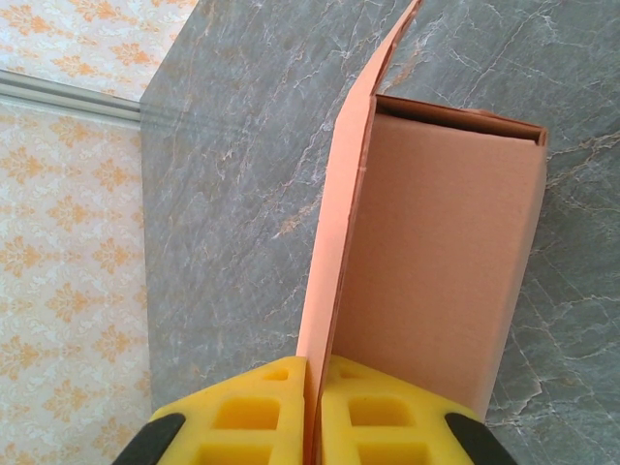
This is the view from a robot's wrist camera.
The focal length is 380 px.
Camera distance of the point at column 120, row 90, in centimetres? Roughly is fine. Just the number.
64

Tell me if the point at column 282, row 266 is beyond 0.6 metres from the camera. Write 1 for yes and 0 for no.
0

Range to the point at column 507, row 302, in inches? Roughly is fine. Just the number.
4

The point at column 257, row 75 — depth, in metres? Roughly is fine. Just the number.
0.34

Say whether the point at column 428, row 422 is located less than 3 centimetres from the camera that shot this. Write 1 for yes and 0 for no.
0

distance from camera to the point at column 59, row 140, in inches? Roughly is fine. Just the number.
24

